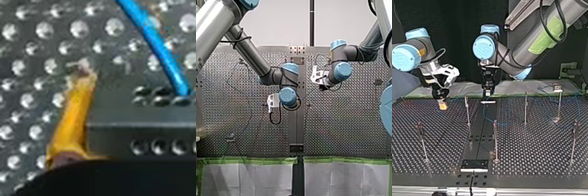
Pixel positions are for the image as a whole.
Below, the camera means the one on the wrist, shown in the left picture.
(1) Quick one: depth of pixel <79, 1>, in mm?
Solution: 324 mm.
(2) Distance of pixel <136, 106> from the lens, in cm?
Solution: 12.4 cm.
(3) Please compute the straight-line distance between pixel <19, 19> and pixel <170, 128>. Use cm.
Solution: 23.6 cm.
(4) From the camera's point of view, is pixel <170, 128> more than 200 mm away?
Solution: No.
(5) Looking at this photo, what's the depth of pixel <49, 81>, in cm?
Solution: 35.1 cm.
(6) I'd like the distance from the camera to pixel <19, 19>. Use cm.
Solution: 34.1 cm.
